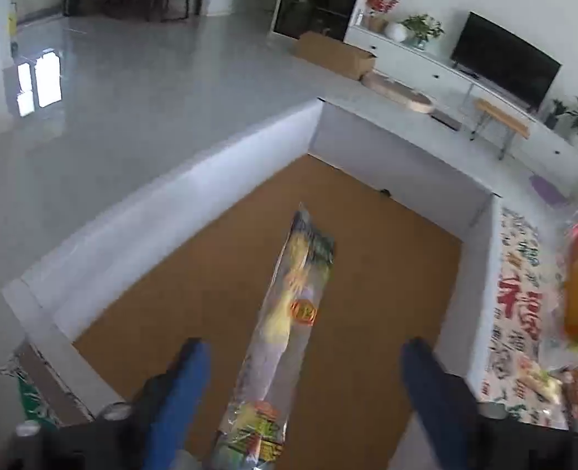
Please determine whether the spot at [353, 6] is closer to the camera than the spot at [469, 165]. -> No.
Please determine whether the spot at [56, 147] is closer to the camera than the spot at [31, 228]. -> No.
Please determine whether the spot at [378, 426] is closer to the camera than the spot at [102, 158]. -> Yes.
